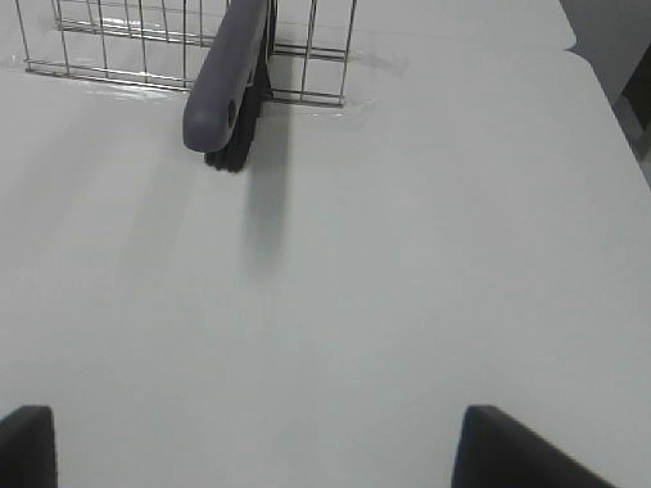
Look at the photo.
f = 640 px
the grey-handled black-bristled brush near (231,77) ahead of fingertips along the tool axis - 0.295 m
